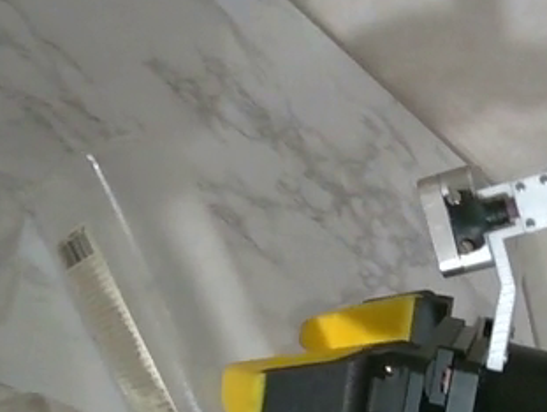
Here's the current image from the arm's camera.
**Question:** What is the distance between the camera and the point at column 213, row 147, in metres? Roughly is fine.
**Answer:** Roughly 0.43m

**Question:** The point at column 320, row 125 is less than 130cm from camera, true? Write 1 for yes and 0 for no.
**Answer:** 1

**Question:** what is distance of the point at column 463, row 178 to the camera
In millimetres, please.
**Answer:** Roughly 257mm

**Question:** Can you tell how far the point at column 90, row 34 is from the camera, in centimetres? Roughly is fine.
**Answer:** Roughly 38cm

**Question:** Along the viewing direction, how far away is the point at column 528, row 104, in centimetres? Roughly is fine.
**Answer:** Roughly 73cm

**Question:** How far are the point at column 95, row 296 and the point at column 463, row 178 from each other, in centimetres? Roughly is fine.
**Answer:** Roughly 16cm

